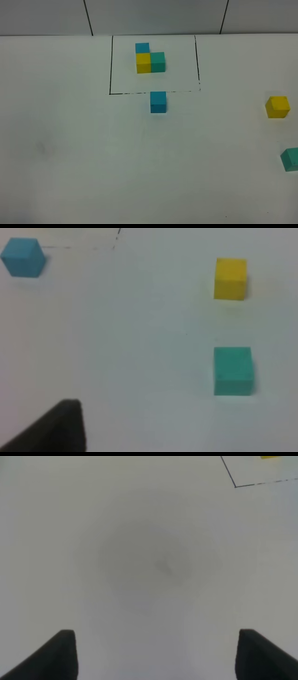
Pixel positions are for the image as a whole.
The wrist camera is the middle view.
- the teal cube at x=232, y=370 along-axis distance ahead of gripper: 21.5 centimeters
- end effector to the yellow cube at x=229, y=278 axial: 33.0 centimeters
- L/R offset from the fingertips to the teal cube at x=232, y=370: Right by 5.3 centimeters
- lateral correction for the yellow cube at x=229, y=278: Right by 6.2 centimeters
